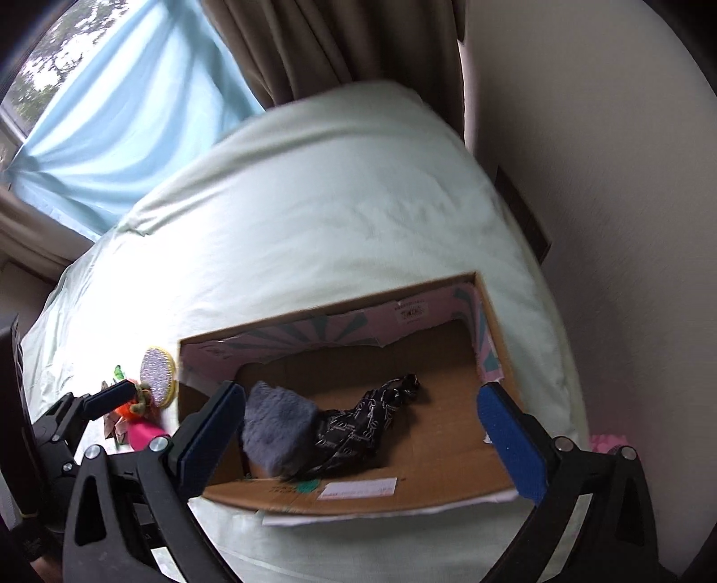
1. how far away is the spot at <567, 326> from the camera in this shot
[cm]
roughly 41.9 centimeters
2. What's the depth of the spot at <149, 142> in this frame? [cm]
roughly 58.1 centimeters
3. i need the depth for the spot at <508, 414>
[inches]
roughly 3.2 inches
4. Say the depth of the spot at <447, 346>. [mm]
roughly 250 millimeters
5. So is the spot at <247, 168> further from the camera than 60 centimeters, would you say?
no
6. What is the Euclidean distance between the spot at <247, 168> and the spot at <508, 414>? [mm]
roughly 543 millimeters
